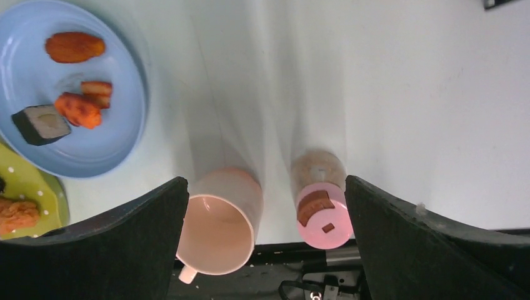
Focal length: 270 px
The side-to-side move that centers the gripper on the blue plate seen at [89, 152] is 227 mm to the left.
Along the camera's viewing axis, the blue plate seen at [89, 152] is 340 mm out.
